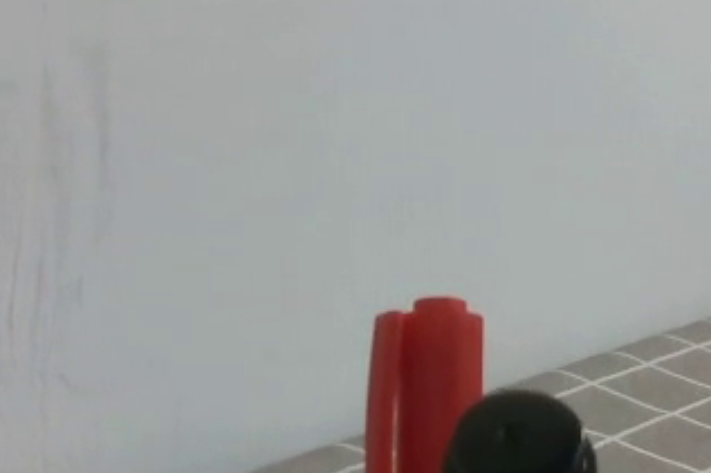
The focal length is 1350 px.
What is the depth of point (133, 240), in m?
0.397
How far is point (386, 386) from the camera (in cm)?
18.0
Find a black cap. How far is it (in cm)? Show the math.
Location: (519, 469)
Opposite edges: (445, 461), (595, 461)
Size in the image = 595 - 445 = 150 px
Actual size ~ 1.4 cm
Depth = focal length * actual size / size in the image = 1350 * 1.4 / 150 = 12.6 cm
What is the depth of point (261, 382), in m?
0.458
